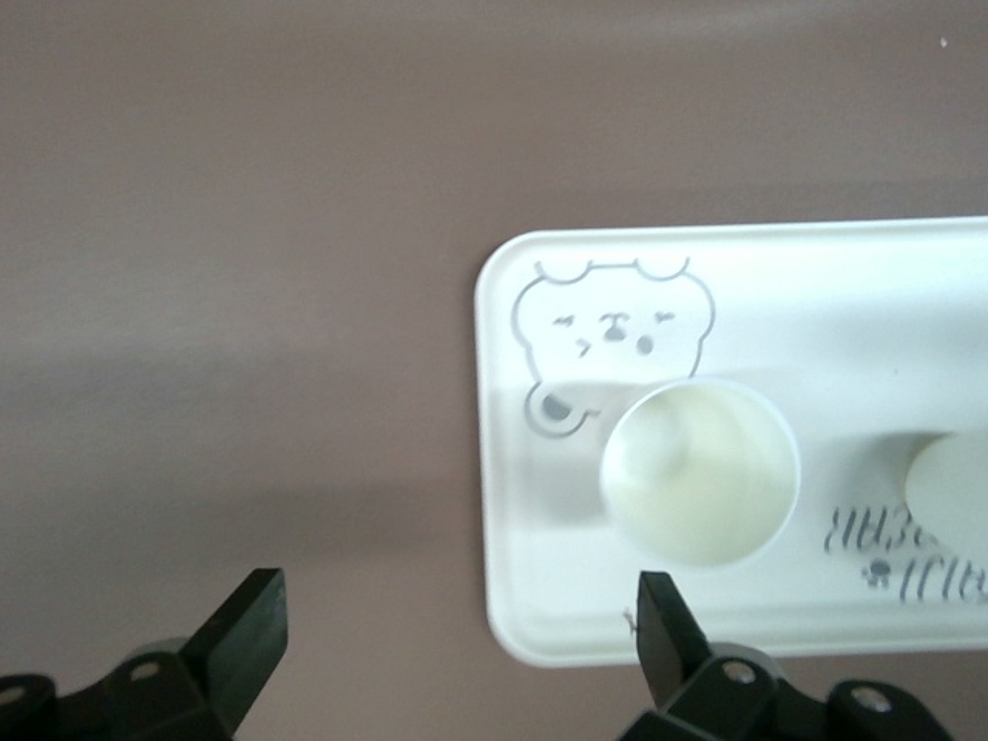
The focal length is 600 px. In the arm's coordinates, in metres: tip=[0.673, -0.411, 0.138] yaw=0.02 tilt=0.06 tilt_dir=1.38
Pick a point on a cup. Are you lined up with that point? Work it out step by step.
Cup: at (701, 454)
Where the gripper would land: (476, 487)
Gap right in the image ≈ 0.116 m
Gap up in the image ≈ 0.016 m
Image right, in the arm's axes = (cos(yaw), sin(yaw)) = (cos(0.02), sin(0.02)) = (1.000, 0.020)
Image up, in the arm's axes = (-sin(yaw), cos(yaw)) = (-0.020, 1.000)
Move = gap right × image right + gap up × image up = 0.116 × (1.000, 0.020) + 0.016 × (-0.020, 1.000) = (0.116, 0.018) m
Target = tip + move = (0.673, -0.411) + (0.116, 0.018) = (0.789, -0.393) m
Distance to move = √(0.116² + 0.018²) = 0.117 m
Lined up (within 0.02 m)? 0.117 ≥ 0.02, so no
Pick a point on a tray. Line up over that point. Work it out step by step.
Tray: at (856, 323)
Where the gripper would land: (476, 487)
Gap right in the image ≈ 0.197 m
Gap up in the image ≈ 0.082 m
Image right, in the arm's axes = (cos(yaw), sin(yaw)) = (cos(0.02), sin(0.02)) = (1.000, 0.020)
Image up, in the arm's axes = (-sin(yaw), cos(yaw)) = (-0.020, 1.000)
Move = gap right × image right + gap up × image up = 0.197 × (1.000, 0.020) + 0.082 × (-0.020, 1.000) = (0.195, 0.086) m
Target = tip + move = (0.673, -0.411) + (0.195, 0.086) = (0.868, -0.325) m
Distance to move = √(0.195² + 0.086²) = 0.213 m
Already lined up (within 0.02 m)? 0.213 ≥ 0.02, so no
